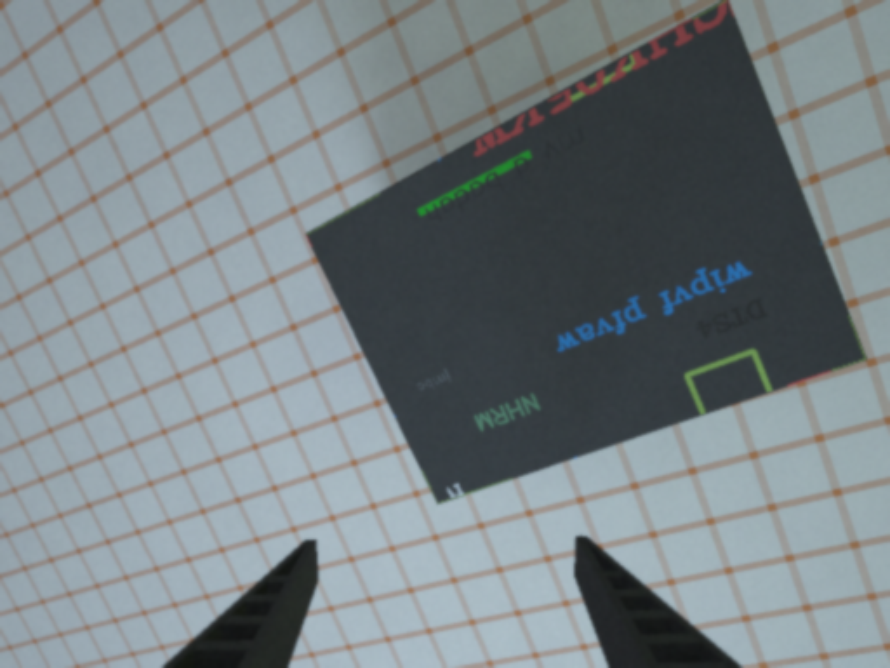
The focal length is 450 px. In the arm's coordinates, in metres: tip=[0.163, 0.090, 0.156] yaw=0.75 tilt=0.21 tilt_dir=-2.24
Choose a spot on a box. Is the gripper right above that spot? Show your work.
Box: at (591, 268)
Spot straight below the gripper: (491, 406)
Gap right in the picture ≈ 0.034 m
Gap up in the picture ≈ 0.068 m
Picture right, in the arm's axes = (cos(yaw), sin(yaw)) = (cos(0.75), sin(0.75)) = (0.732, 0.682)
Picture up, in the arm's axes = (-sin(yaw), cos(yaw)) = (-0.682, 0.732)
Move = gap right × picture right + gap up × picture up = 0.034 × (0.732, 0.682) + 0.068 × (-0.682, 0.732) = (-0.021, 0.073) m
Goal = tip + move = (0.163, 0.090) + (-0.021, 0.073) = (0.142, 0.163) m
Length of the move = √((-0.021)² + 0.073²) = 0.076 m
Lined up (within 0.02 m)? 0.076 ≥ 0.02, so no
